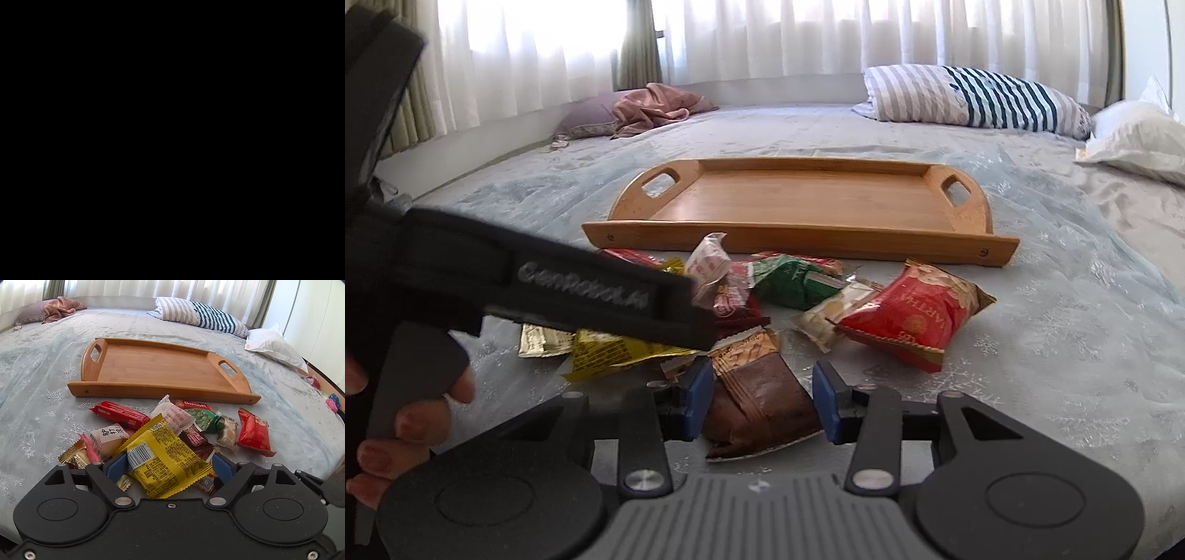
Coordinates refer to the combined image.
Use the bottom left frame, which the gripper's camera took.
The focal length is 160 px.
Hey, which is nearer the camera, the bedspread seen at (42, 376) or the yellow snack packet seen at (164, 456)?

the yellow snack packet

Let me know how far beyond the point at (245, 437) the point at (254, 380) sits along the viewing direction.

23.6 cm

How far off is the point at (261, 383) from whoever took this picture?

44.6 cm

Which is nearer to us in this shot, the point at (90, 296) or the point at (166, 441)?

the point at (166, 441)

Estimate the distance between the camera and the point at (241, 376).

36.2 cm

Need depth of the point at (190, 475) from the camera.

13.7 cm

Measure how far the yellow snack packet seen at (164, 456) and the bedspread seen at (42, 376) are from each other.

27.6 cm

